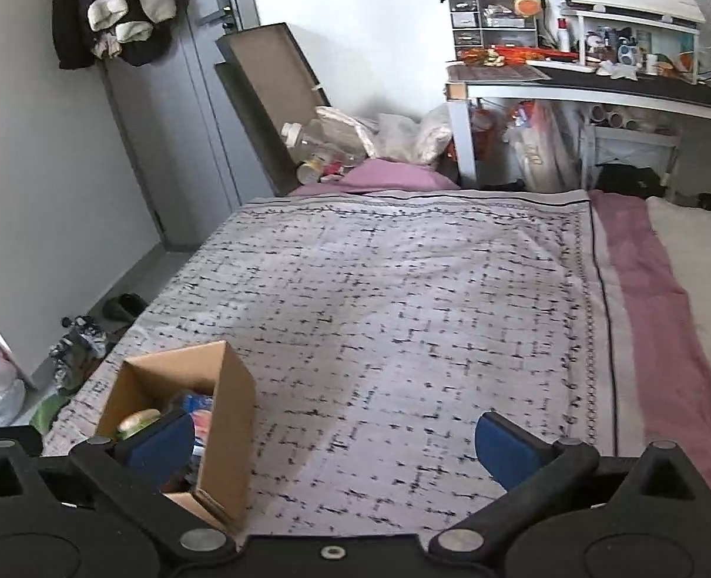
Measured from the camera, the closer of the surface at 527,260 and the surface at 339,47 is the surface at 527,260.
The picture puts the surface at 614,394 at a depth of 425 millimeters.
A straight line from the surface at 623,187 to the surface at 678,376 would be 888 millimeters long.
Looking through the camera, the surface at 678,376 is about 391 millimeters away.
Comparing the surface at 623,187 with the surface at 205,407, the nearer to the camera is the surface at 205,407.
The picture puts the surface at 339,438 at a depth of 447 millimeters.
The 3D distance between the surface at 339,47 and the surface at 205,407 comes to 1165 millimeters.
